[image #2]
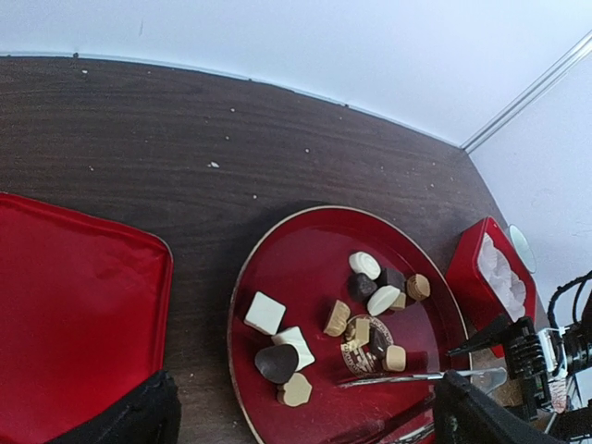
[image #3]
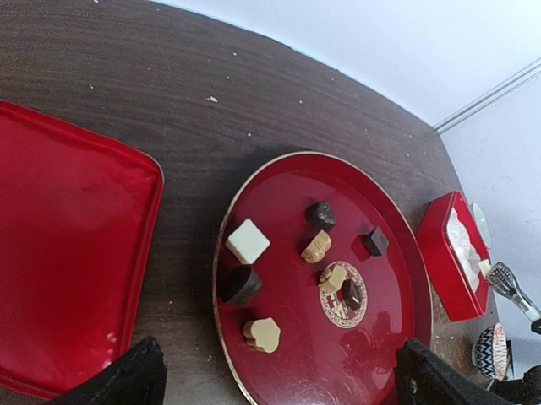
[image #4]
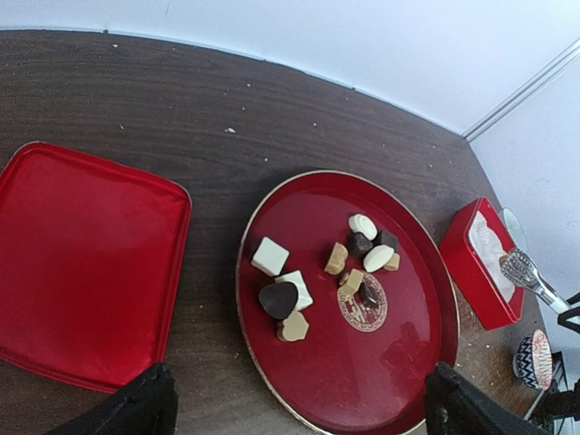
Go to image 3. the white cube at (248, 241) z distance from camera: 218mm
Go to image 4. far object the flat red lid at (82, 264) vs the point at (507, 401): the point at (507, 401)
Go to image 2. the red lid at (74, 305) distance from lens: 179mm
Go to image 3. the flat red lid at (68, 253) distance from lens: 152mm
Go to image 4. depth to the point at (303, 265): 303mm
